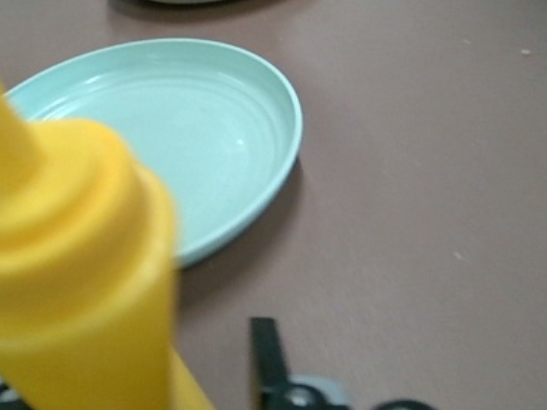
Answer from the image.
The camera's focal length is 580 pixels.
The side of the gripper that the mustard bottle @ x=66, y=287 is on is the left.
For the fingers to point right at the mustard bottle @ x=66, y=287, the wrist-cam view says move up.
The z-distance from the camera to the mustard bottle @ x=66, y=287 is 9 centimeters.
